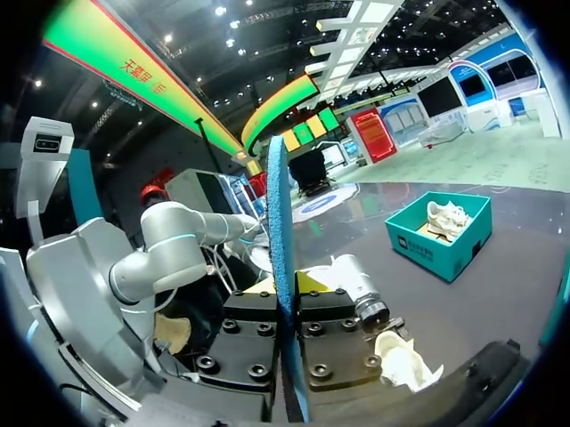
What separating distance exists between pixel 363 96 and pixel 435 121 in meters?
4.227

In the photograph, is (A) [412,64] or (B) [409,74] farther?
(B) [409,74]

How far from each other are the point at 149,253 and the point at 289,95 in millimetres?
7795

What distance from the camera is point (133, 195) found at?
5.635 meters

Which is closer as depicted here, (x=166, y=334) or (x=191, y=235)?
(x=191, y=235)

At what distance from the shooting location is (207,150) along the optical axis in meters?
7.201

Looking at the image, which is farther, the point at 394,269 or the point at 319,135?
the point at 319,135

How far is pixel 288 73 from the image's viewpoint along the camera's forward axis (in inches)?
244.88

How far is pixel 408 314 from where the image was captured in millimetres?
384

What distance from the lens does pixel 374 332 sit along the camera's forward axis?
1.081ft

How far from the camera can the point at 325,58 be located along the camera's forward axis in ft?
19.187

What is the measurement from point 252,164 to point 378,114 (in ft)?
19.755

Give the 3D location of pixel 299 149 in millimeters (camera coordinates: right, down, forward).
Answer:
(476, -2474, 8266)

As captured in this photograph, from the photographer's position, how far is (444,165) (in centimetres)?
315.2

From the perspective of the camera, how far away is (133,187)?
18.580 feet

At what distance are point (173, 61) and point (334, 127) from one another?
697.3 centimetres

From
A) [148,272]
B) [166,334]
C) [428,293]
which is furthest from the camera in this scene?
[166,334]

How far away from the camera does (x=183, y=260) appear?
33.4cm

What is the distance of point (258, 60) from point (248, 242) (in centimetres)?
678.5

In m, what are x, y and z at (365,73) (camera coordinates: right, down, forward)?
(3.735, -6.424, 7.039)

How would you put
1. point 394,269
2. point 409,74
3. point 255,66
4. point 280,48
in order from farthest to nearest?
point 409,74
point 255,66
point 280,48
point 394,269

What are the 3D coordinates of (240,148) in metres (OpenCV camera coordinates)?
(-2.198, -2.542, 8.023)

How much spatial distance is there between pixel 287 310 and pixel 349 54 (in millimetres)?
8678
